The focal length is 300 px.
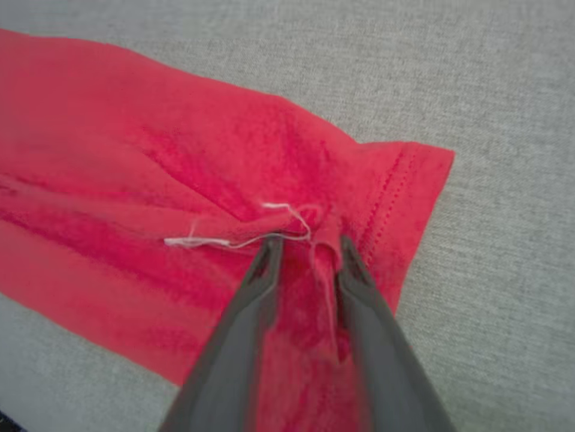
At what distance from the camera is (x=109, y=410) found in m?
0.139

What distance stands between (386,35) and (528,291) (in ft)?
0.395

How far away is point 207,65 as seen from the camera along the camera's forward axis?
0.152m

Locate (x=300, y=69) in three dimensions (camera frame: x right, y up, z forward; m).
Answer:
(0.006, 0.069, 0.137)

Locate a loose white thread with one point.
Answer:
[202, 242]

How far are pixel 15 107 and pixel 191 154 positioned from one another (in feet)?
0.426

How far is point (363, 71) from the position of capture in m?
0.130

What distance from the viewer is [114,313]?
135 millimetres

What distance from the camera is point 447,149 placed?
11.4cm

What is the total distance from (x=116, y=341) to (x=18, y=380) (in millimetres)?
83

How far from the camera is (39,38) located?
0.180 m

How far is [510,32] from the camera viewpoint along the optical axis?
0.389ft

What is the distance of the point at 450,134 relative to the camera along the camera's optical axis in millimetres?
115

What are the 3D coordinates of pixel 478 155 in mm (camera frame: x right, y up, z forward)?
(74, 24, 111)

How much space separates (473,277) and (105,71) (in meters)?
0.201

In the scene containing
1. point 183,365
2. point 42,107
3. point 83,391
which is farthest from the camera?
point 42,107

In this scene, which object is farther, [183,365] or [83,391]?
[83,391]

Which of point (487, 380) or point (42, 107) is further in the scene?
point (42, 107)
